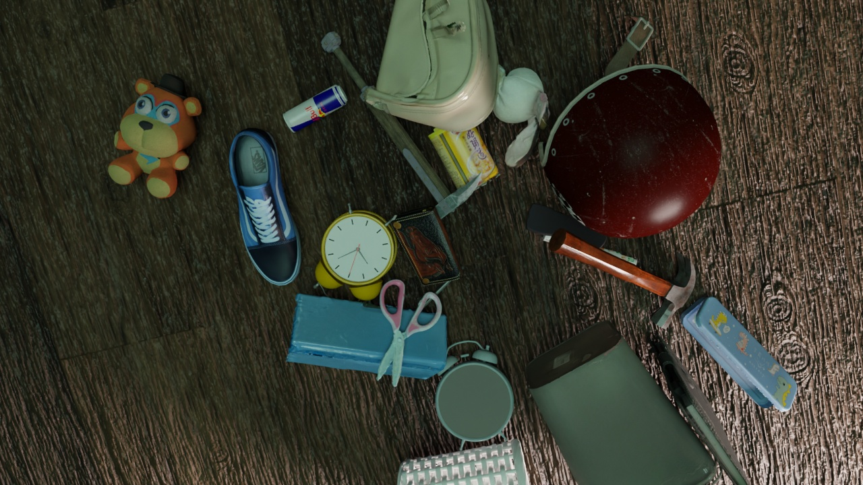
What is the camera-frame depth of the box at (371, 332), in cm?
94.6
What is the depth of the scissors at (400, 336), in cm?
90.4
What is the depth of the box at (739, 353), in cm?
94.3
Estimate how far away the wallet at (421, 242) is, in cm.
92.4
